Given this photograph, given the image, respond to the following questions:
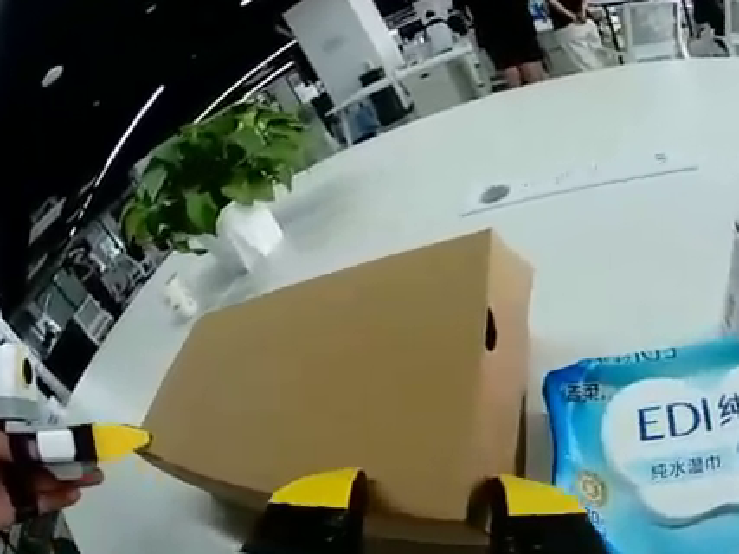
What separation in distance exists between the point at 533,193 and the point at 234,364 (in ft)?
1.15

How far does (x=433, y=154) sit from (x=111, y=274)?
547.9 centimetres

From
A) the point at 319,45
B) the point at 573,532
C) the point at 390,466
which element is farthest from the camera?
the point at 319,45

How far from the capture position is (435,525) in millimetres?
94

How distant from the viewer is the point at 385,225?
1.668 ft

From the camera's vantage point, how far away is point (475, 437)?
103mm

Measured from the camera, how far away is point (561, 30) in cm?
185.7

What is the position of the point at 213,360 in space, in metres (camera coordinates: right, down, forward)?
(-0.109, 0.055, 0.232)

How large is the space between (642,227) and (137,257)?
5841 mm

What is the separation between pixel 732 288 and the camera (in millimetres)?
125

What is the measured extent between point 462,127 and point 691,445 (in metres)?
0.74

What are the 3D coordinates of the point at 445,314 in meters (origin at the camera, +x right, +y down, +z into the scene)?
(0.031, 0.015, 0.147)

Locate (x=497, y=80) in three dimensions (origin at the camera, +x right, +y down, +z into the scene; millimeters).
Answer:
(929, -1555, 2430)

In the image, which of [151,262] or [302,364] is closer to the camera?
[302,364]

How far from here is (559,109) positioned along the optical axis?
1.824 feet

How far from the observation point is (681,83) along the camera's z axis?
1.414ft

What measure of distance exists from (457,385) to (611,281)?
0.19 meters

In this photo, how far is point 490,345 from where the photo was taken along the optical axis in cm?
13.5

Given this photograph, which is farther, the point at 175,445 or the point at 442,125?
the point at 442,125

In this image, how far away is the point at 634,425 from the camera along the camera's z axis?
0.12 m

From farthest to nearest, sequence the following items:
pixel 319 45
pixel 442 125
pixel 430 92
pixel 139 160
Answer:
pixel 139 160, pixel 319 45, pixel 430 92, pixel 442 125

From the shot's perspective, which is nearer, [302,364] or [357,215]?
[302,364]

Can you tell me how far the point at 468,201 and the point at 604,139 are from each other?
0.715ft
